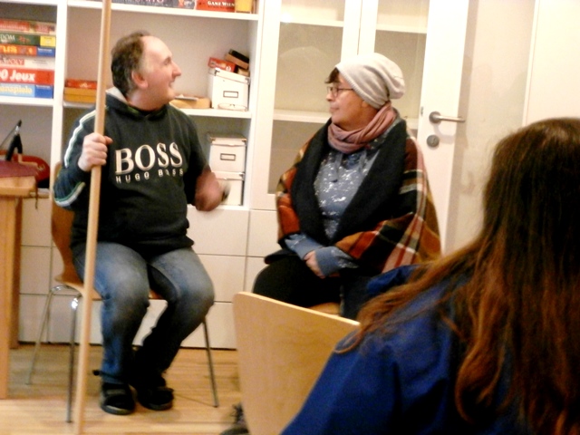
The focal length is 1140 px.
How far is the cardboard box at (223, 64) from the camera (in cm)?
508.9
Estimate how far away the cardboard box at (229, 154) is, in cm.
514.9
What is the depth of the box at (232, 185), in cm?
517.4
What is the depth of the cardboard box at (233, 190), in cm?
517.4
